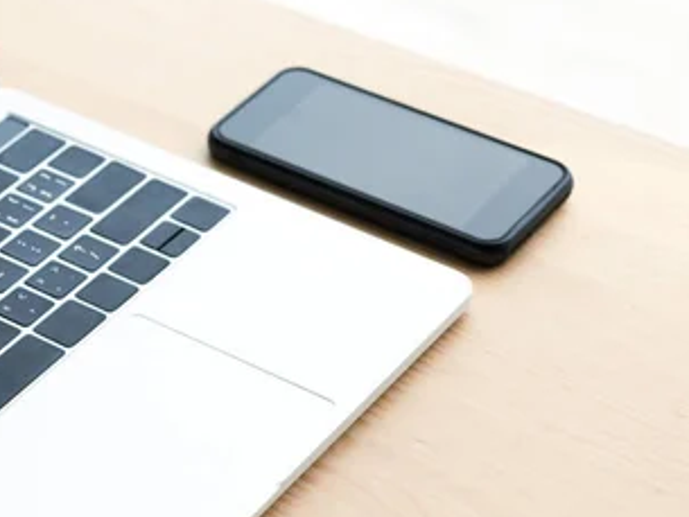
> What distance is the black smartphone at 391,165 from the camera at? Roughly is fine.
99 cm
